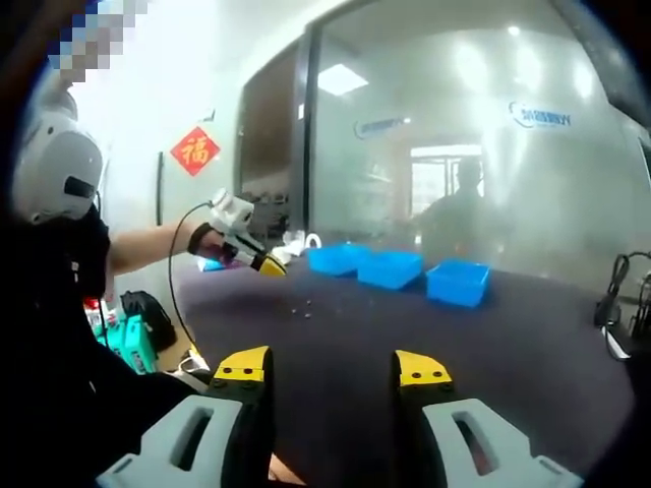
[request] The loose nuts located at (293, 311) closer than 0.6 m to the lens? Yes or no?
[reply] yes
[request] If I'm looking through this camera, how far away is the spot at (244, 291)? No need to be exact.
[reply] 0.44 m
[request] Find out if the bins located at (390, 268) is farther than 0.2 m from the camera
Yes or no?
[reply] yes
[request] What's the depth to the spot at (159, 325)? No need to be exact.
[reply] 1.10 m
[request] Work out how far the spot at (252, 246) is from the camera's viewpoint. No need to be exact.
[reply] 0.41 m
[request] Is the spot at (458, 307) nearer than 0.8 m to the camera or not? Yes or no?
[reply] yes
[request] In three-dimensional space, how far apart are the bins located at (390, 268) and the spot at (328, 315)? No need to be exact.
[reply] 0.18 m
